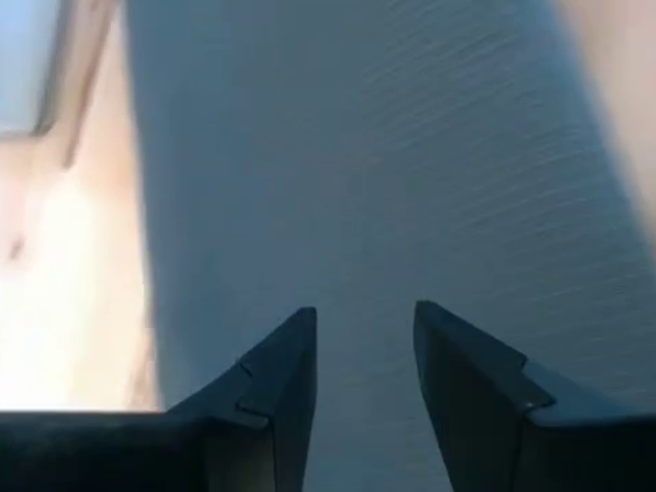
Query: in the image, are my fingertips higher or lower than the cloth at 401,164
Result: lower
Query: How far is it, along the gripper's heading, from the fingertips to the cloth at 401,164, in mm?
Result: 68 mm
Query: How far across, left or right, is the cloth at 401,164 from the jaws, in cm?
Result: right 1.9 cm
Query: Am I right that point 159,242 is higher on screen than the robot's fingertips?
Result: yes
